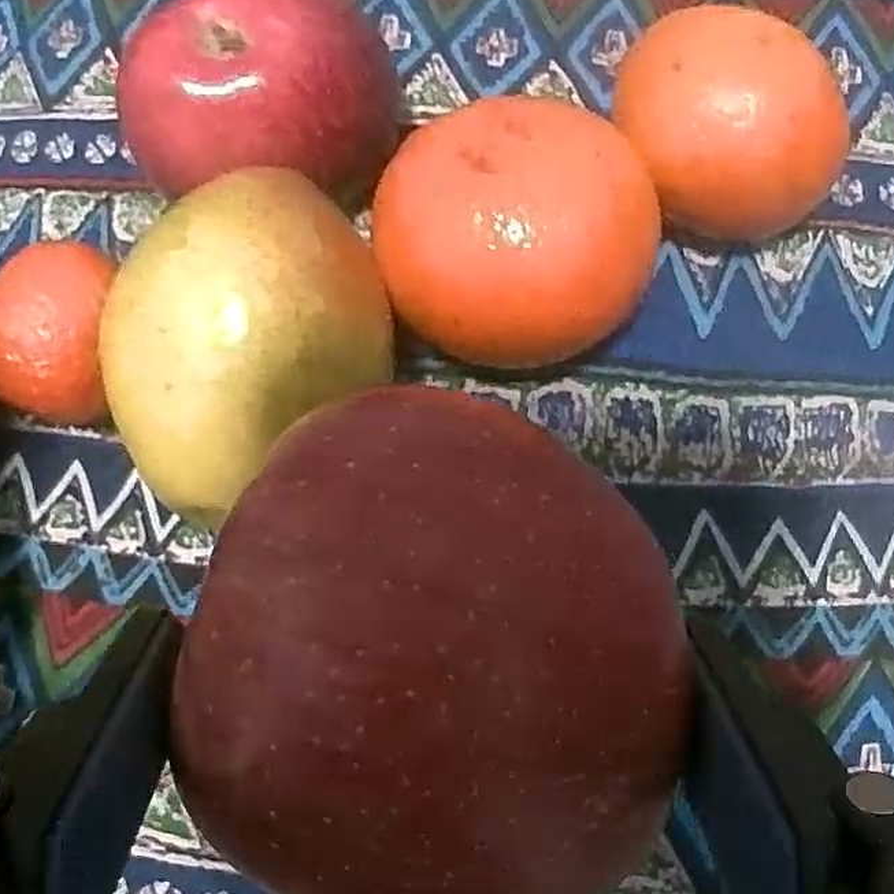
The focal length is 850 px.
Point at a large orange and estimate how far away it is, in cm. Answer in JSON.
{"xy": [511, 214], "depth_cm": 17.0}
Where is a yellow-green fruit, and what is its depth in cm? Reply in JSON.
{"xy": [245, 312], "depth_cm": 15.1}
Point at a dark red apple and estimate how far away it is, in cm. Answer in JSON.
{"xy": [436, 664], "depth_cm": 7.6}
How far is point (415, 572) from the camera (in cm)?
7.9
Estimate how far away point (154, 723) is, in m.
0.093
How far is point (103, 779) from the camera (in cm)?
7.8
